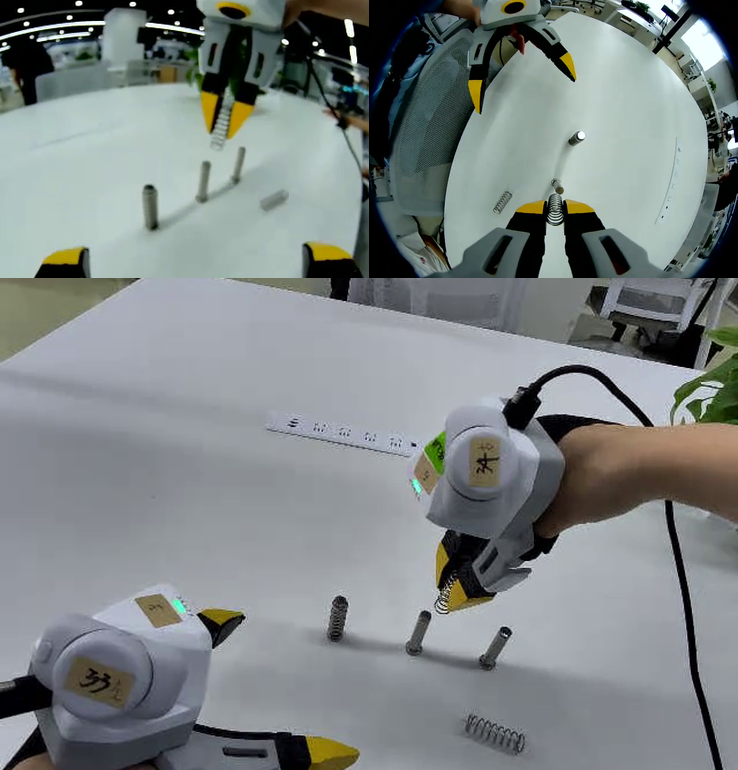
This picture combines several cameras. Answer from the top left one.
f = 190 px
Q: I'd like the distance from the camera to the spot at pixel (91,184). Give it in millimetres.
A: 266 millimetres
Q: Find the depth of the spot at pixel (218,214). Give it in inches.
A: 9.0 inches
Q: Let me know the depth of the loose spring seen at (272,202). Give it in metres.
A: 0.243 metres
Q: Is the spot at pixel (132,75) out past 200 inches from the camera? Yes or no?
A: No
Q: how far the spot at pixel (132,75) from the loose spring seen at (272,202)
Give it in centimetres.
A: 313.3 centimetres
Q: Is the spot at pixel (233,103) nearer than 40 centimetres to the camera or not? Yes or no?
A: Yes
